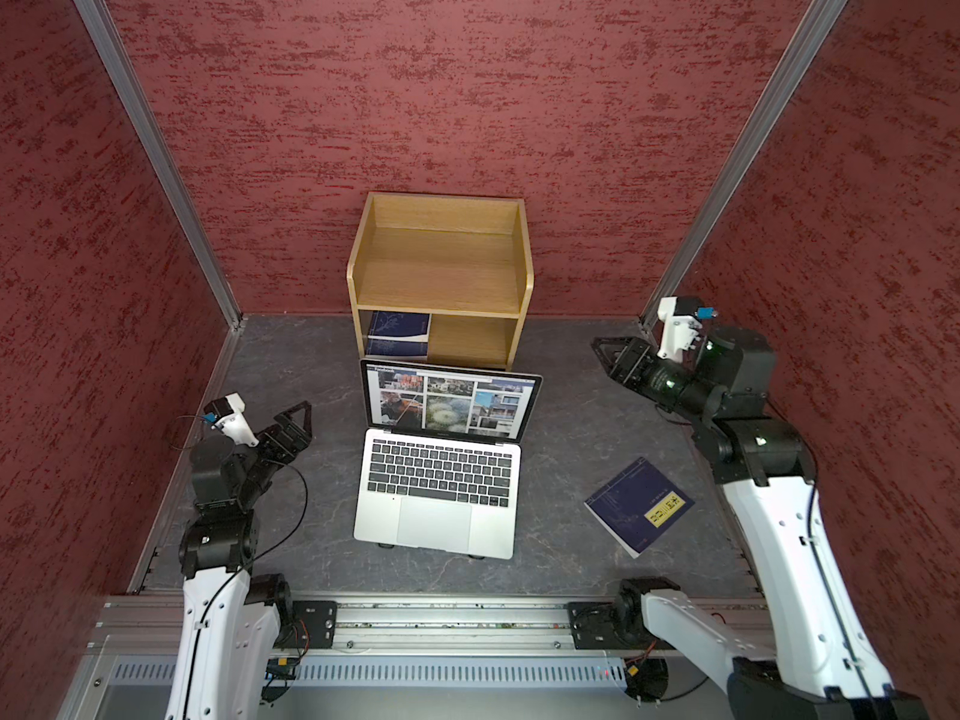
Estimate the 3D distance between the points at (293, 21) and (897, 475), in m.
1.16
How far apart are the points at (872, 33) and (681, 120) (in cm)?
26.4
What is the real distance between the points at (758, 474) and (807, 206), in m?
0.61
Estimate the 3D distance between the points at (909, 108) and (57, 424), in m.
1.32
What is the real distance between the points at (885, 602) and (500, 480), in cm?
57.5
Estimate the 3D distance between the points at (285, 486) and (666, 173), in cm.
106.5
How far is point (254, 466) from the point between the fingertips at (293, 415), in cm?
13.9
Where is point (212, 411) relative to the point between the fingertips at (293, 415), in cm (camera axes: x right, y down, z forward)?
-8.9, -2.0, -10.9
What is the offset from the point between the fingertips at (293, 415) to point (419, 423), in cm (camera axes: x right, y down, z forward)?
22.1, 2.5, 7.2
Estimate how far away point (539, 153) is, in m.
0.91
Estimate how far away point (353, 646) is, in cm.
73.9
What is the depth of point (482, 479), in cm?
84.1
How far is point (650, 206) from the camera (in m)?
1.00
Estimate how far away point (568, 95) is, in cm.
81.8
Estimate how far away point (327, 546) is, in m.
0.84
